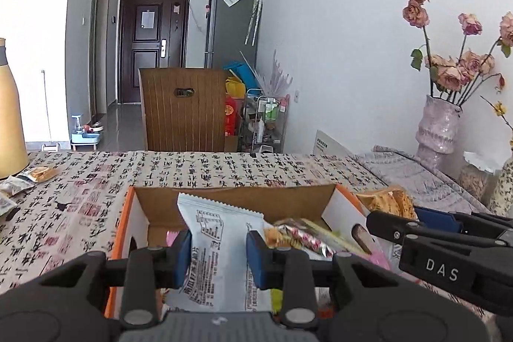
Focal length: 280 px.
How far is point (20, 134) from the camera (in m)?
0.517
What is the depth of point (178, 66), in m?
4.472
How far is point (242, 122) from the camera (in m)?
2.237
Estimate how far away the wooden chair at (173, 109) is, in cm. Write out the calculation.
Actual size ≈ 37.3 cm
Opposite edges: (142, 109), (225, 110)
Size in pixels = √((225 − 142)² + (110 − 109)²) = 83 px
Distance from the camera = focal length × actual size ÷ size in pixels = 280 × 37.3 ÷ 83 = 125.8 cm
